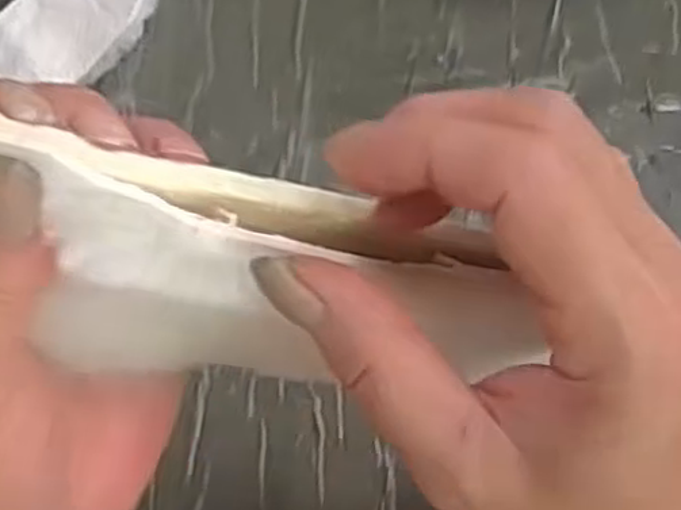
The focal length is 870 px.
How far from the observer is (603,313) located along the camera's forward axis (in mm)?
157

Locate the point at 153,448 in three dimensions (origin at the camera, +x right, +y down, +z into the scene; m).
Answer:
(-0.047, 0.053, 0.253)

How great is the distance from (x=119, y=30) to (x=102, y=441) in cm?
37.2

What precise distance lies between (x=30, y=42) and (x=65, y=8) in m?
0.03

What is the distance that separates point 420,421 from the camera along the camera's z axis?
18.0 centimetres

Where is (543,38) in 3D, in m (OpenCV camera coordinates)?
(0.121, -0.128, 0.508)

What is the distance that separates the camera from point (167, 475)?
0.47m

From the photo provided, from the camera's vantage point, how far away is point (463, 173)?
0.540 ft

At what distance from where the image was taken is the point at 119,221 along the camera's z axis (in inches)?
7.32

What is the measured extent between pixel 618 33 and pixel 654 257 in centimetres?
36.7

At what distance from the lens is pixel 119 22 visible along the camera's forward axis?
1.846 feet

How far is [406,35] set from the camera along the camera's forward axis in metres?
0.53

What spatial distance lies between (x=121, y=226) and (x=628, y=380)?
10.3 cm

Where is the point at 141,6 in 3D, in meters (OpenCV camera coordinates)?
(-0.108, -0.145, 0.566)

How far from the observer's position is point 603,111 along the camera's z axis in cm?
48.3

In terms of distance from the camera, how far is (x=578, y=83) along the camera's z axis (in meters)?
0.49
